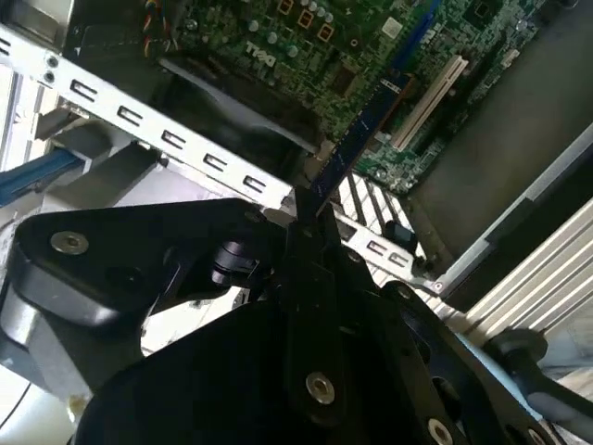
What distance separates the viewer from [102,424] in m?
0.050

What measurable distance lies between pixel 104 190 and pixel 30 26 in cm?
12.2

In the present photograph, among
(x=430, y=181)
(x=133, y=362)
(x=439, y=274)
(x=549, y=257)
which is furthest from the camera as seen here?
(x=549, y=257)

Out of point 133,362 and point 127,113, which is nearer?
point 133,362

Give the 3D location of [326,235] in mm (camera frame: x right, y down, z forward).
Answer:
(11, 5, 132)

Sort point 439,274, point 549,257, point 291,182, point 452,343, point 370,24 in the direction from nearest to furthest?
point 452,343 < point 291,182 < point 439,274 < point 370,24 < point 549,257

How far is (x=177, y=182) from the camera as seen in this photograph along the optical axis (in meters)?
0.361

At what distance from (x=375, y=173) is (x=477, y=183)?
0.097 meters

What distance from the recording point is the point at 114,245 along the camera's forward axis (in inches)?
3.02

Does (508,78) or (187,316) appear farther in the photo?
(187,316)

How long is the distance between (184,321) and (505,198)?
38.1 centimetres

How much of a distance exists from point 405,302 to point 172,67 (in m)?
0.149

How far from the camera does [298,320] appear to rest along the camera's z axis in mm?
76

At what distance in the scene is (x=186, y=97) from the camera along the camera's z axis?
18.7cm

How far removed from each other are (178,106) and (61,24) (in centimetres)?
6.0

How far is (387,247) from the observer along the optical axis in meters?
0.201

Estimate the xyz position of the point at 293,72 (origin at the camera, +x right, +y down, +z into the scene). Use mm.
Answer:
(-2, -126, 308)

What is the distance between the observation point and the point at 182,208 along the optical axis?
0.324ft

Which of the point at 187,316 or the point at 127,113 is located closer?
the point at 127,113

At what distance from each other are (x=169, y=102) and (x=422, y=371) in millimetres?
169

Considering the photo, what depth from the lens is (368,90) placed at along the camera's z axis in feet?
1.026

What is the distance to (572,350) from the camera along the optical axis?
47.3cm

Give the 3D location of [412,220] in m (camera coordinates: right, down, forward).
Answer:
(0.103, -0.002, 0.323)
